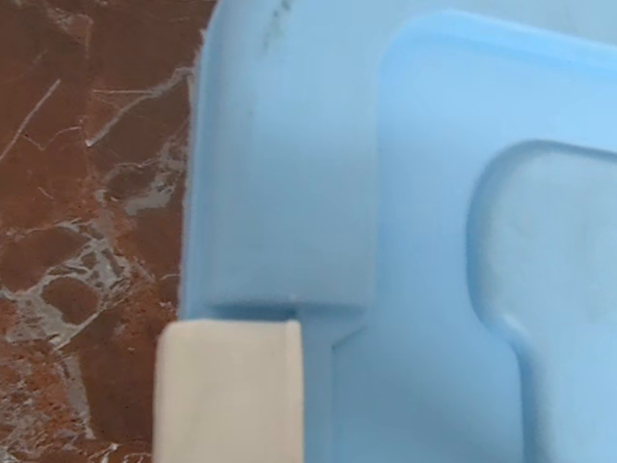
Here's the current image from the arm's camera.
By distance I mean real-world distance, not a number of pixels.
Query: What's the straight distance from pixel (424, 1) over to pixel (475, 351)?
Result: About 61 mm.
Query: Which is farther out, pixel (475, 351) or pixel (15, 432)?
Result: I'd go with pixel (15, 432).
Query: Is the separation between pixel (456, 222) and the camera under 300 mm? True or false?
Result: true
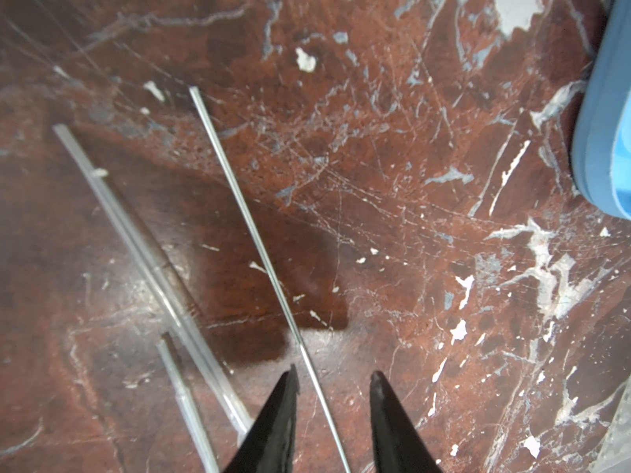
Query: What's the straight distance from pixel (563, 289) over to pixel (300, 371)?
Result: About 146 mm.
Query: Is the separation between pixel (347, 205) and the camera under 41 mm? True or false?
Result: false
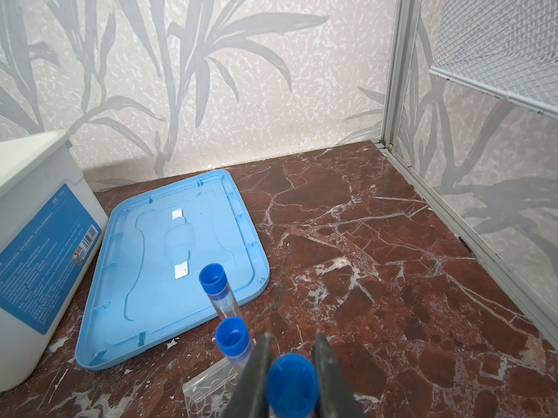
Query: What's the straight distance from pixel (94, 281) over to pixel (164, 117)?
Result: About 360 mm.
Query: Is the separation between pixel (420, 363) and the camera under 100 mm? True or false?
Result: false
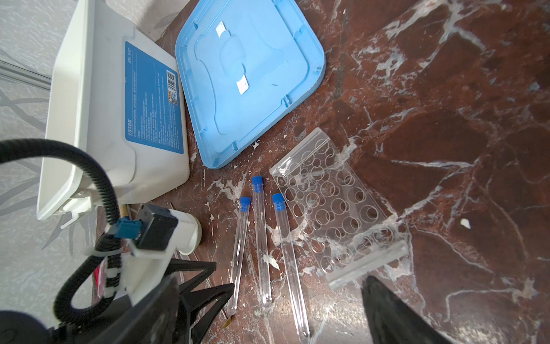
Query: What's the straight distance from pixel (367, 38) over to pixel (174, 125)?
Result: About 338 mm.
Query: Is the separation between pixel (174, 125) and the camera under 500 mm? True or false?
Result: true
